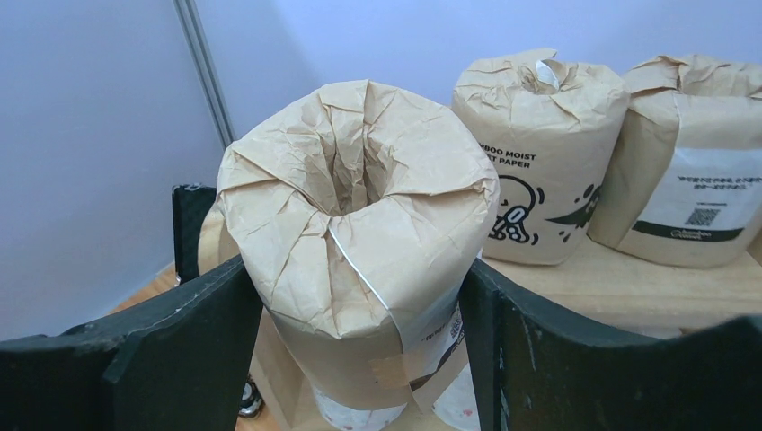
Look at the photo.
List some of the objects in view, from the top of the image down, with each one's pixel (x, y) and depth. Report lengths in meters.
1. wooden shelf: [613, 287], 0.258 m
2. white patterned paper roll: [456, 408], 0.367 m

